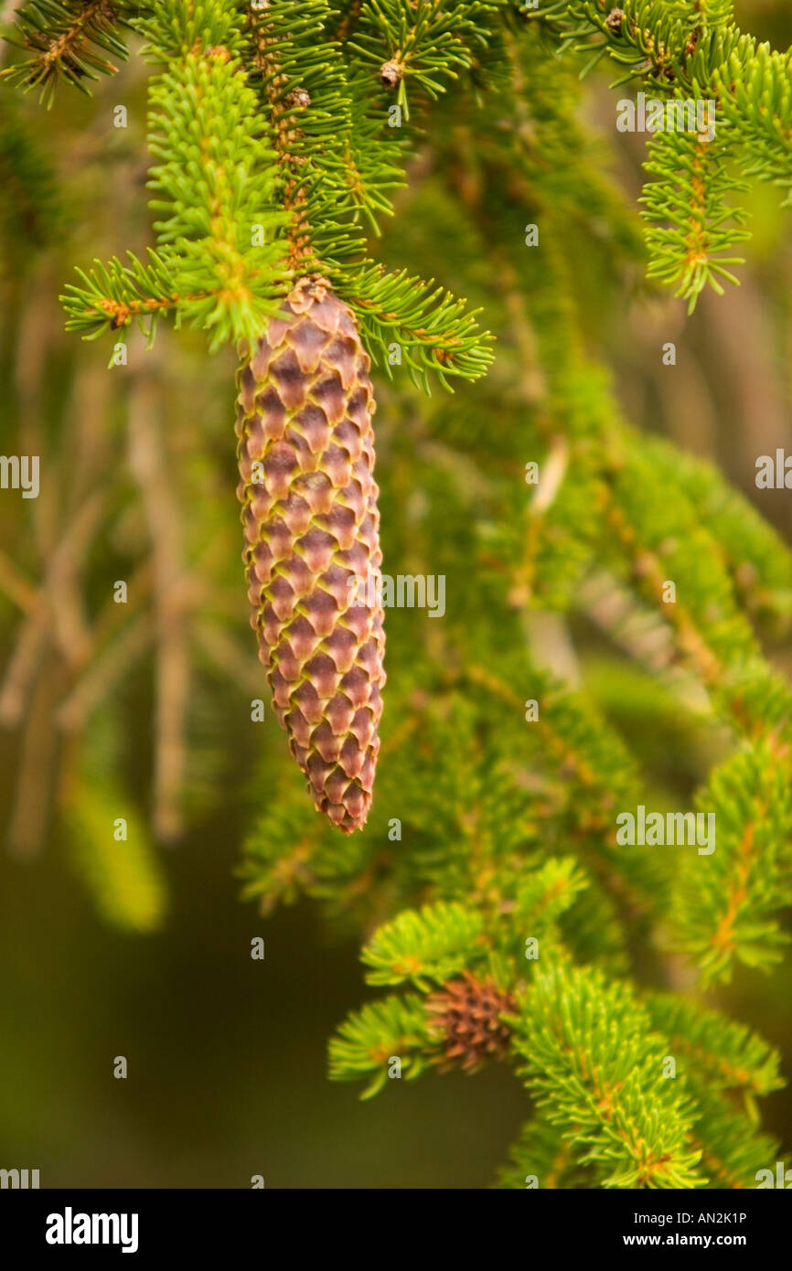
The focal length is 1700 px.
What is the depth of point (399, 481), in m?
0.547
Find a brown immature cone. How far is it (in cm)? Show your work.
Location: (316, 540)
Opposite edges: (297, 285), (344, 830)
Apparent span = sqrt((344 - 297)^2 + (830 - 285)^2) = 547 px
True span: about 12.3 cm
Depth = focal length * true span / apparent span = 1700 * 12.3 / 547 = 38.2 cm
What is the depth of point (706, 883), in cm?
45.9
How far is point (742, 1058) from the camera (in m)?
0.452
